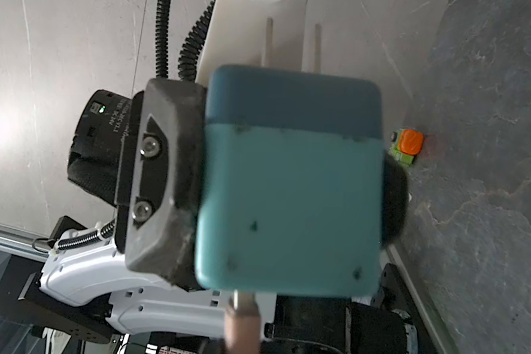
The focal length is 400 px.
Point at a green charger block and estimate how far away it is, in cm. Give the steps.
Location: (296, 147)
Edge pixels: (204, 175), (382, 189)
Apparent size = sqrt((382 - 204)^2 + (189 - 175)^2) = 179 px
Real size ≈ 3.7 cm
Distance from the camera = focal length * real size / apparent size = 400 * 3.7 / 179 = 8.3 cm
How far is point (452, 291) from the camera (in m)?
0.378
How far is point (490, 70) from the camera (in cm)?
40.3
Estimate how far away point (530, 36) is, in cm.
35.4
